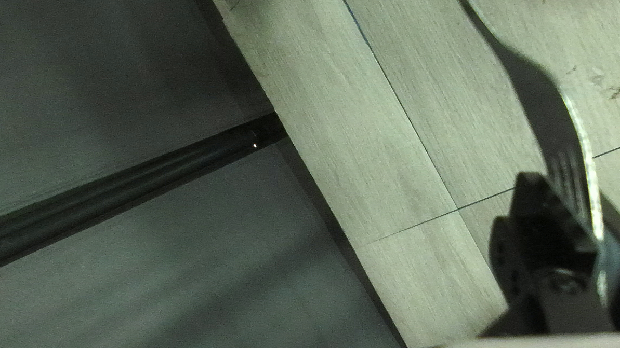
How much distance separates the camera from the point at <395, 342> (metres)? 0.690m or so.
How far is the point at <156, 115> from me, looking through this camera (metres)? Its depth is about 0.669m.
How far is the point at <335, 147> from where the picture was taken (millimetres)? Looks like 624mm.
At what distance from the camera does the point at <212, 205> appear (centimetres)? 65.9cm.
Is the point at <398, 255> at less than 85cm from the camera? Yes.
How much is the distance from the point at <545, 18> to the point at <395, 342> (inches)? Straight line: 16.7in.
